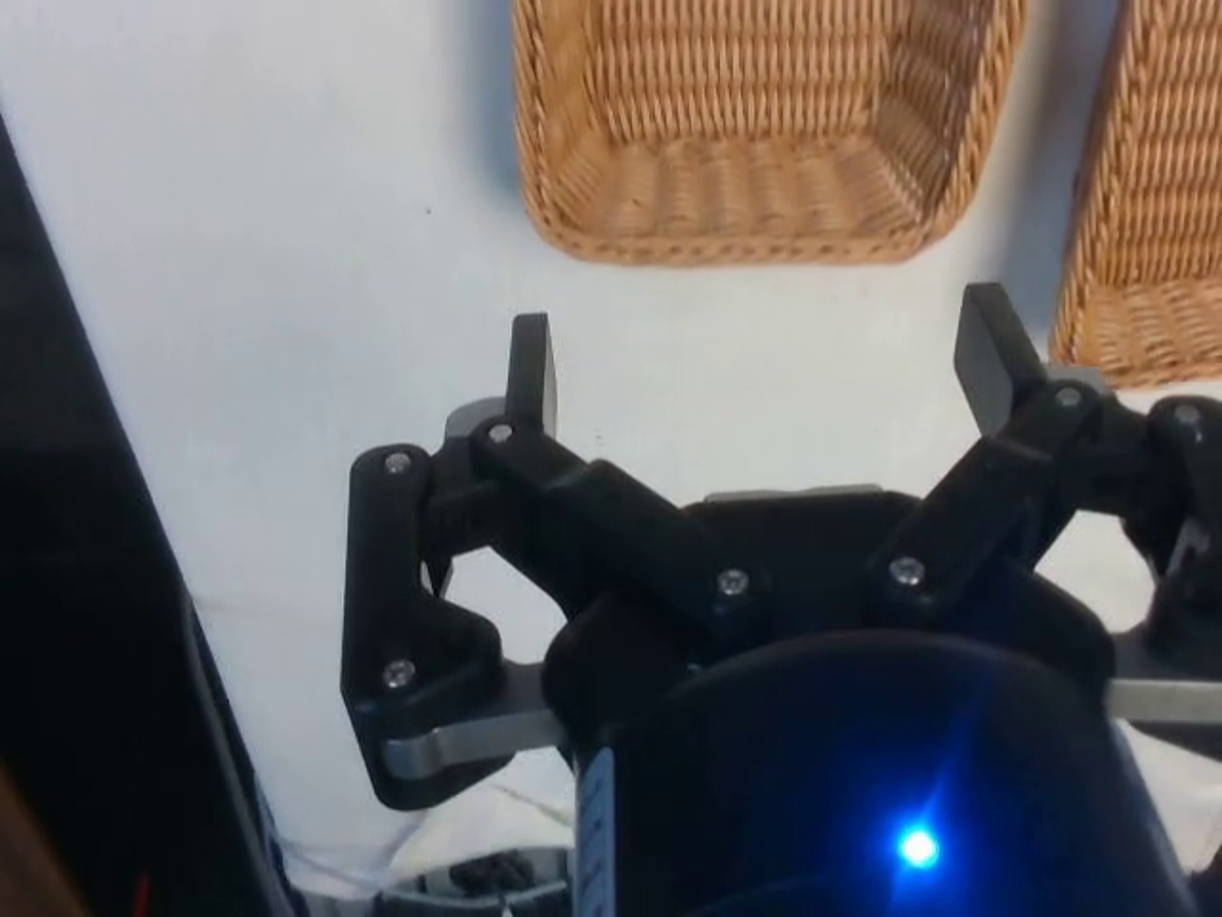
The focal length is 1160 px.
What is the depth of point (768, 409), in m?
0.663
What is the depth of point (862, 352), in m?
0.640
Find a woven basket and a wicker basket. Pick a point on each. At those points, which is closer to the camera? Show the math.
Woven basket: pixel (1138, 316), depth ≈ 59.7 cm
Wicker basket: pixel (697, 132), depth ≈ 53.3 cm
Comparison: 53.3 < 59.7
Closer to the camera: wicker basket
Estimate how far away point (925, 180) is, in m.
0.515
